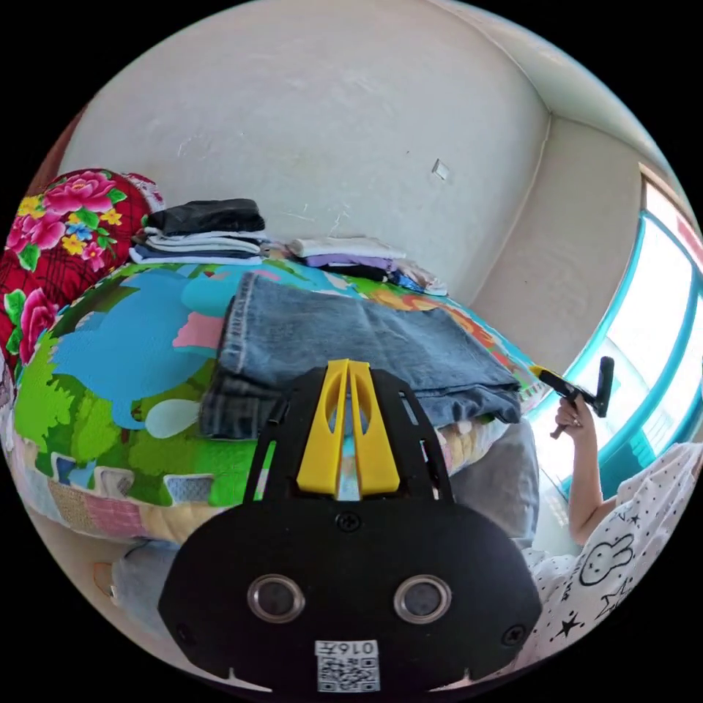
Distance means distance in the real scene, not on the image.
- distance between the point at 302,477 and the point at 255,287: 31.8 cm
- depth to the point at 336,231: 102.0 cm
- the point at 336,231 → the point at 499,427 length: 115.9 cm
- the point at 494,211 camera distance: 123.7 cm
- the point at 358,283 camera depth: 76.8 cm
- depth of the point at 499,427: 41.4 cm
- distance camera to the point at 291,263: 71.3 cm
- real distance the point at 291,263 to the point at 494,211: 175.7 cm
